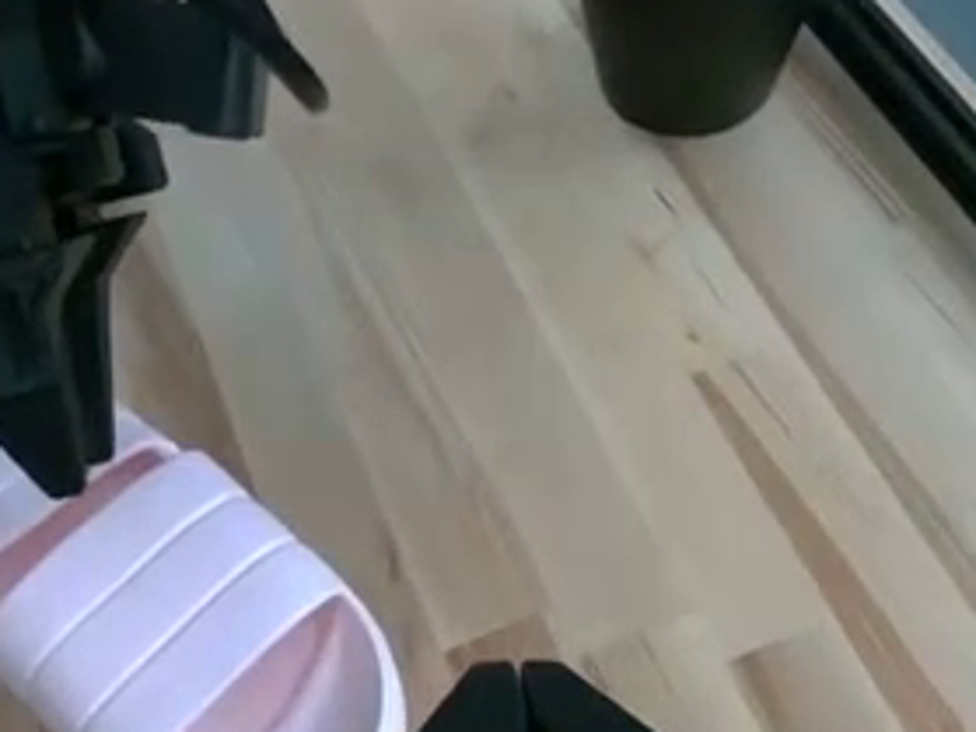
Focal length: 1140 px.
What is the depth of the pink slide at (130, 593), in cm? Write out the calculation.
Actual size ≈ 9.3 cm
Edges: (16, 696), (243, 493)
Size in pixels = √((243 − 16)² + (696 − 493)²) = 305 px
Distance from the camera = focal length × actual size ÷ size in pixels = 1140 × 9.3 ÷ 305 = 34.8 cm
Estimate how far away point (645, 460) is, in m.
0.454
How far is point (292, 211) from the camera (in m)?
0.539
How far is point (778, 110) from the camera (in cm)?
53.2
